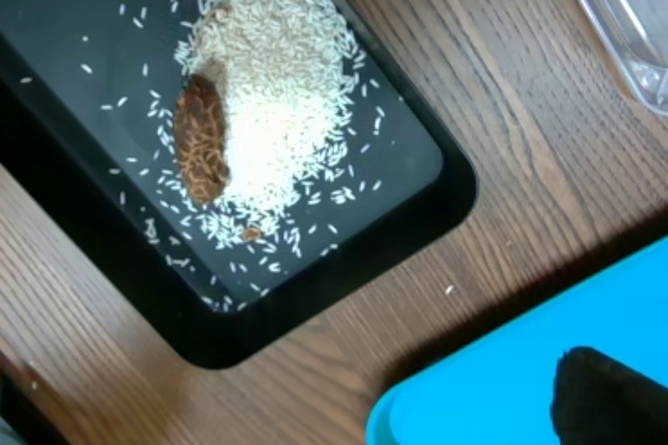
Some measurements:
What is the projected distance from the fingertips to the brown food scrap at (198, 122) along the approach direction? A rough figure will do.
20 centimetres along the approach axis.
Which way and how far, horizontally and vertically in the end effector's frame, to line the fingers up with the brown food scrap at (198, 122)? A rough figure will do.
Move 4 centimetres left and 4 centimetres down.
